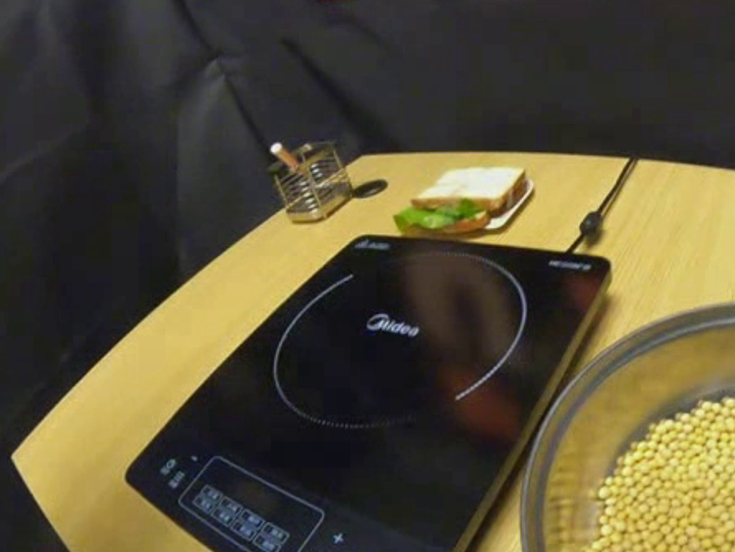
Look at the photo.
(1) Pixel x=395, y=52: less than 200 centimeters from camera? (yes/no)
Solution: yes
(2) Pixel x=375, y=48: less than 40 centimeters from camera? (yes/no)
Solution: no
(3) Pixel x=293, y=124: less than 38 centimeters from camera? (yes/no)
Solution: no
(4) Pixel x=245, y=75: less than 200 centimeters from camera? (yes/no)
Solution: yes
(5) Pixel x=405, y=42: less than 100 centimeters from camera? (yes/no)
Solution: yes
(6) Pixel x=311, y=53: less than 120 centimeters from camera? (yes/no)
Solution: yes
